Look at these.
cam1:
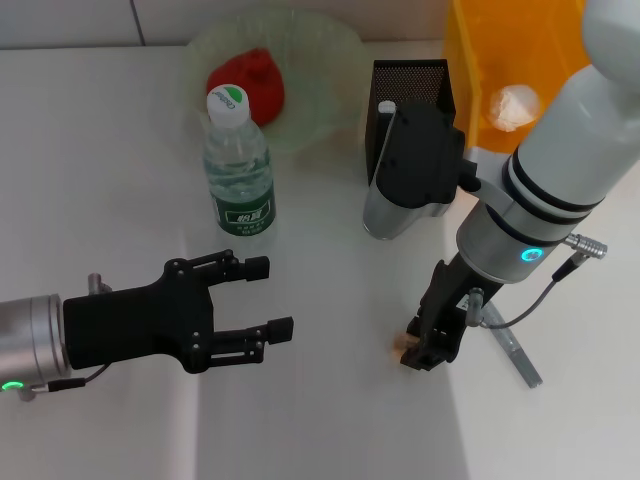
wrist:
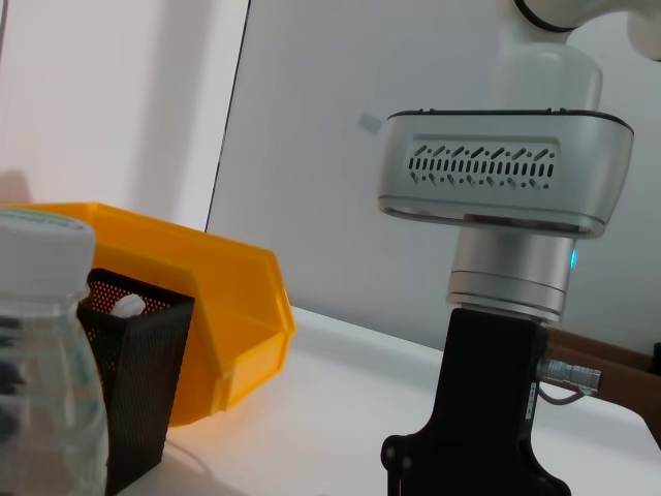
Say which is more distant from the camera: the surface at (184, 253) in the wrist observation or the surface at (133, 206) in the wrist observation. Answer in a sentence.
That's the surface at (133, 206) in the wrist observation.
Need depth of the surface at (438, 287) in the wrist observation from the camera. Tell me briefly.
Roughly 858mm.
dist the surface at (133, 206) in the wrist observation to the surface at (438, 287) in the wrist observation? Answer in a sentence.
It's about 412mm.
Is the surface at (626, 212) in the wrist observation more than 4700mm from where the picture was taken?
nope
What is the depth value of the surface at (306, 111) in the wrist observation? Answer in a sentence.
That's 869mm.
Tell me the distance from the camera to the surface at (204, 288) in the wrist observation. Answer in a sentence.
That's 553mm.
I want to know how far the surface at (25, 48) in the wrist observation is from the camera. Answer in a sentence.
The camera is 510mm from the surface at (25, 48) in the wrist observation.
